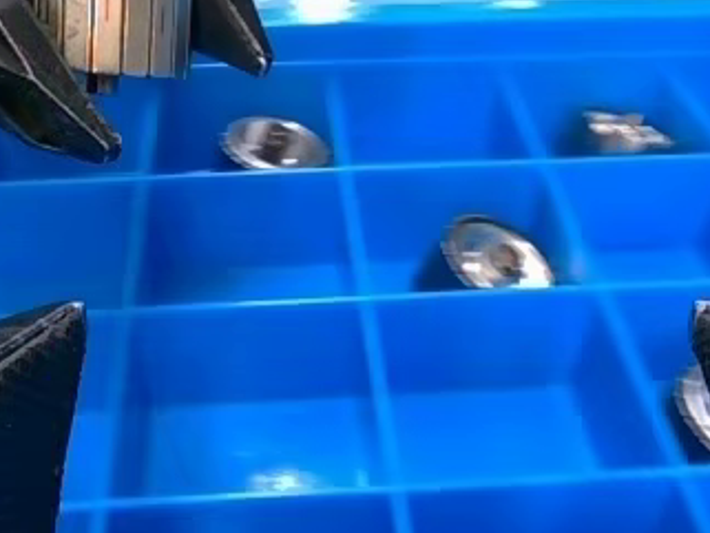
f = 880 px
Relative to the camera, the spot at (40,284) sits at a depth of 23.2 cm.
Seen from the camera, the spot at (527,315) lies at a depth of 20.6 cm.
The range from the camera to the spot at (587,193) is 24.1 cm.
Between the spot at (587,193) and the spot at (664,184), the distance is 2.1 cm.
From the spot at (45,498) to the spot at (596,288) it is 14.9 cm.
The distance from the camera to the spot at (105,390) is 20.2 cm.
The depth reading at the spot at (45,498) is 8.5 cm.
